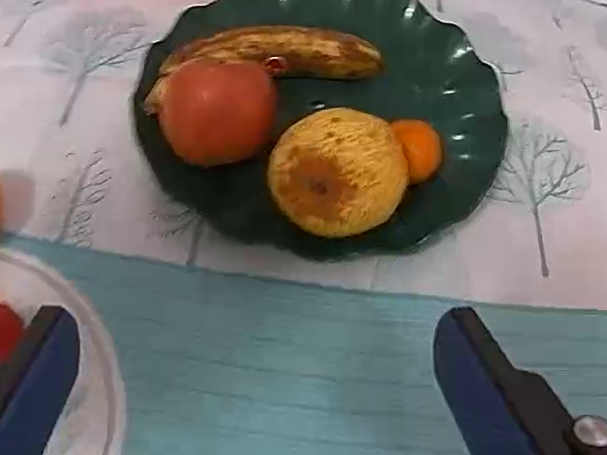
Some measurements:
1. right or left: where does the spotted banana have to go to get to the dark green scalloped plate at <460, 79>?
right
2. which direction does the small orange at <418, 147> need to be dragged to reach the red apple, right or left?
left
3. The rough yellow pear doesn't move. Which way, right or left, does the red apple need to travel in the image to reach it?
right
4. Is the rough yellow pear wider than 35 millimetres across?
yes
